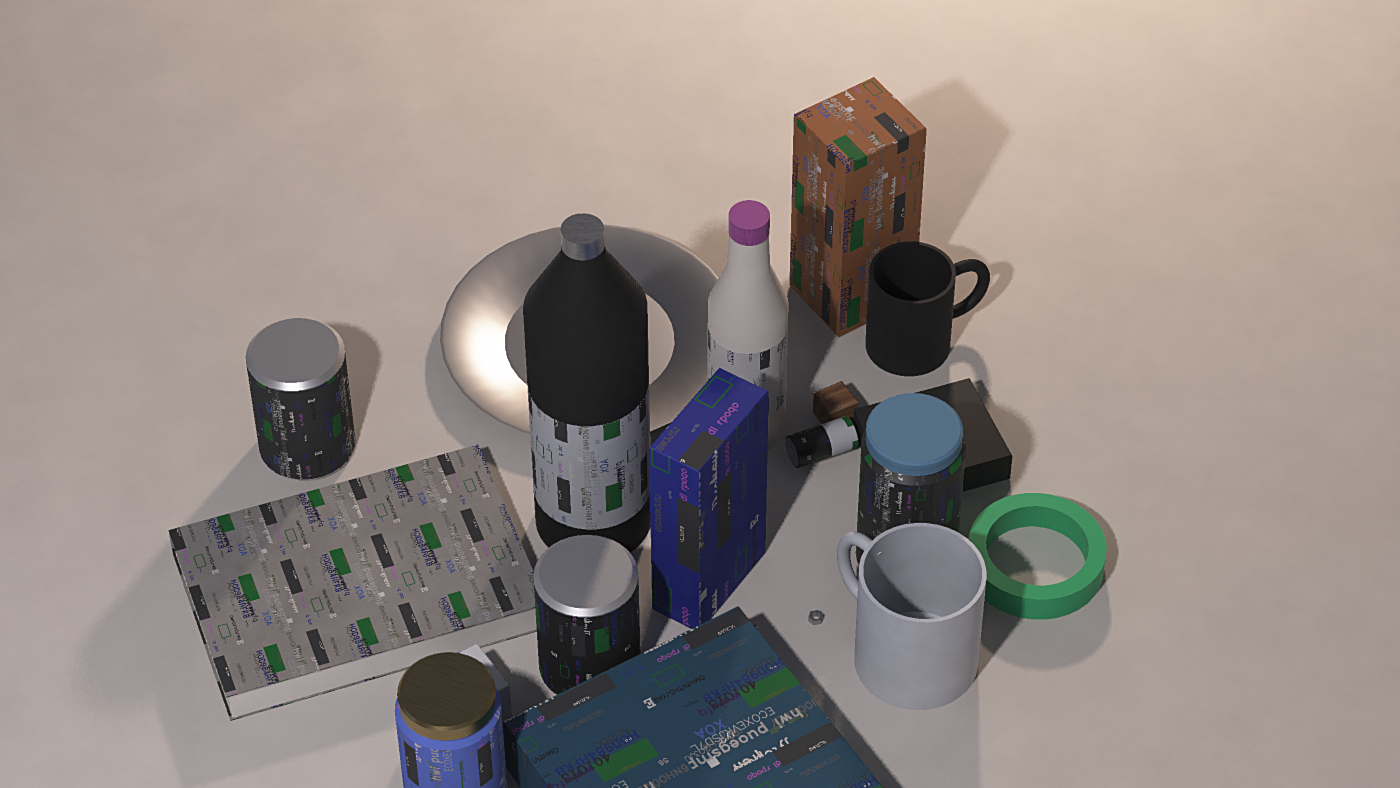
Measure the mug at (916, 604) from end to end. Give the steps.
Actual size ≈ 13.4 cm
Edges: (905, 524), (932, 708)
Size in pixels = √((932 - 905)² + (708 - 524)²) = 186 px
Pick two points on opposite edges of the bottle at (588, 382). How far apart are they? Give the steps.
Actual size ≈ 8.6 cm
Edges: (527, 384), (648, 382)
Size in pixels = √((648 - 527)² + (384 - 382)²) = 121 px
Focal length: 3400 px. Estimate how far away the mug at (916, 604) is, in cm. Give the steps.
Distance from the camera = focal length × actual size / size in pixels = 3400 × 13.4 / 186 = 244.9 cm
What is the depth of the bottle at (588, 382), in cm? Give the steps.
Distance from the camera = focal length × actual size / size in pixels = 3400 × 8.6 / 121 = 241.7 cm
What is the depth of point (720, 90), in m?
2.887
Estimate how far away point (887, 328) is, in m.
2.636
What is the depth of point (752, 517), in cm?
249.2
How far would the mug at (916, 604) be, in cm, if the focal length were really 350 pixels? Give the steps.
Distance from the camera = focal length × actual size / size in pixels = 350 × 13.4 / 186 = 25.2 cm
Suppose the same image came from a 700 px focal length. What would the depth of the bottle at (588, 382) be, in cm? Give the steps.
Distance from the camera = focal length × actual size / size in pixels = 700 × 8.6 / 121 = 49.8 cm
